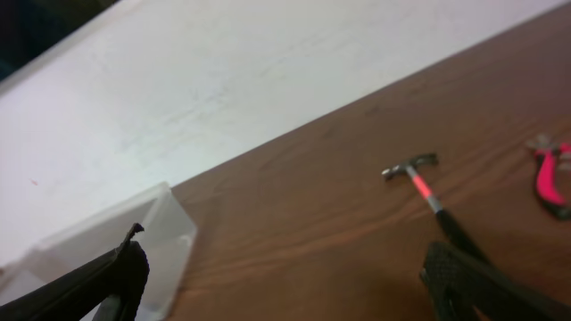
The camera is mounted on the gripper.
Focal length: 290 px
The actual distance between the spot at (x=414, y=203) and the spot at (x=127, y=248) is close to 29.6 centimeters.
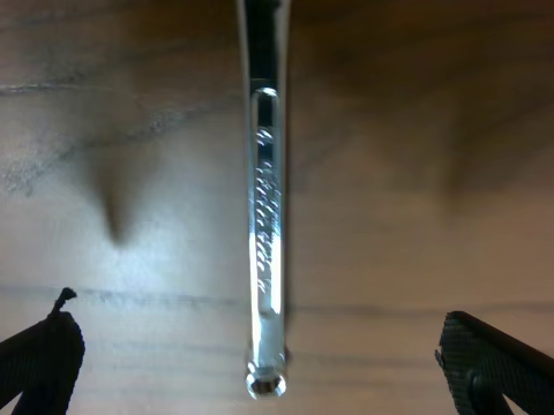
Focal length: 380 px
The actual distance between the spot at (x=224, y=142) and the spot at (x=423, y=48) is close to 5.5 centimeters.
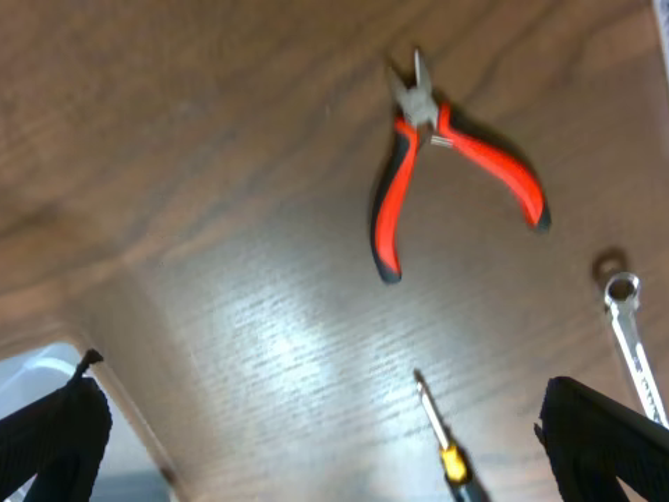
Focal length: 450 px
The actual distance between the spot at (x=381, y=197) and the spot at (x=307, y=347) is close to 9.8 centimeters.
